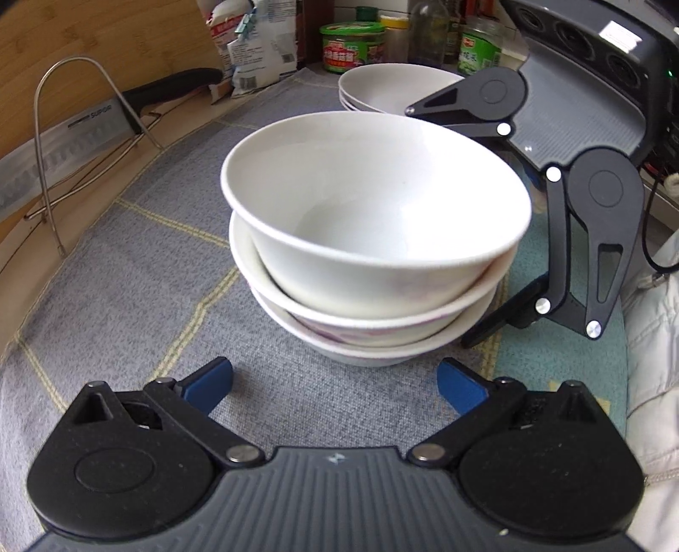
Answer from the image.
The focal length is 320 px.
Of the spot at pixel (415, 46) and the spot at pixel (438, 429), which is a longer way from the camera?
the spot at pixel (415, 46)

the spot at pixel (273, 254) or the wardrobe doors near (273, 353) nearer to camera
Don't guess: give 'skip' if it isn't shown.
skip

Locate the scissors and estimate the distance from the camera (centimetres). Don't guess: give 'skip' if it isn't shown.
skip

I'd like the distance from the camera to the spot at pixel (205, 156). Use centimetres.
27.3 cm

